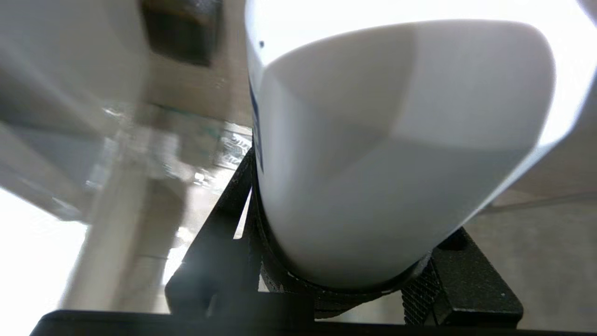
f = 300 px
How far away from the viewer does the spot at [504, 243] sit?
A) 0.270 meters
B) 0.500 meters
C) 1.716 meters
D) 0.927 meters
Answer: D
Need the farther of the spot at [150, 146] and the spot at [522, 257] from the camera.
A) the spot at [150, 146]
B) the spot at [522, 257]
Answer: B
need distance the spot at [150, 146] to the spot at [9, 295]
A) 0.537 meters
B) 0.312 meters
C) 0.181 meters
Answer: A
So how far is the spot at [552, 220] from the spot at [504, 243]?
A) 0.251 meters
B) 0.499 meters
C) 0.126 meters
D) 0.992 meters
Answer: A
What's the depth of the spot at [552, 220] in this frame?
A) 2.237 meters
B) 0.683 meters
C) 1.506 meters
D) 1.015 meters
Answer: D
